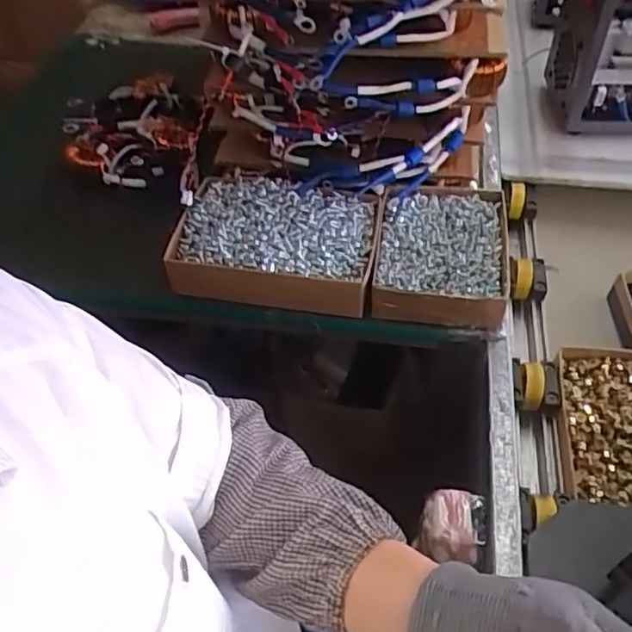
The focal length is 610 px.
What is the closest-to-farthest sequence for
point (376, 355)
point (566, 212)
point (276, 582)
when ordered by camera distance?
point (276, 582), point (566, 212), point (376, 355)

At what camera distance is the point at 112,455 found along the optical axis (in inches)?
12.51

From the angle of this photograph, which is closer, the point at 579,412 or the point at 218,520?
the point at 218,520

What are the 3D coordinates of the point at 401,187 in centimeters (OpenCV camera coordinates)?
(9.8, -14.7, 70.0)

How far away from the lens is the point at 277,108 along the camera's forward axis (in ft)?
2.170

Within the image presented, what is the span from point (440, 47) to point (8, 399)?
526 mm

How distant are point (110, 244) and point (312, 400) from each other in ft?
1.278

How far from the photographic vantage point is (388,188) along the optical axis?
0.703 meters

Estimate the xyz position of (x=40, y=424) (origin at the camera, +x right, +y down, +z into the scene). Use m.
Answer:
(-0.128, 0.050, 0.283)

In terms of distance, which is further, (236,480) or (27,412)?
(236,480)

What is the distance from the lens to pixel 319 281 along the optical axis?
60.2 cm

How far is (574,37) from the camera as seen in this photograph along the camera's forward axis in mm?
810

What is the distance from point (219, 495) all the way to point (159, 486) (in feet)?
0.219

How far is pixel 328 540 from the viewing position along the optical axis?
36.4 cm

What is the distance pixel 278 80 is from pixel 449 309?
0.925 ft

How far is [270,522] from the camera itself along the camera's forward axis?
38.4cm

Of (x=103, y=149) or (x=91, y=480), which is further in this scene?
(x=103, y=149)

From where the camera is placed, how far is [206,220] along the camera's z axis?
2.168ft

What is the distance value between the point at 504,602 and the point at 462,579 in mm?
24

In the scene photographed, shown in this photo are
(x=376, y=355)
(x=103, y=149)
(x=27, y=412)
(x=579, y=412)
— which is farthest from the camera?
(x=376, y=355)

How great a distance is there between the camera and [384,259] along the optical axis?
0.658 metres

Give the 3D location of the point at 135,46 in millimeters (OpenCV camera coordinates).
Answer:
(-298, -445, 1013)

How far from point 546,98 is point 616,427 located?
0.511 meters
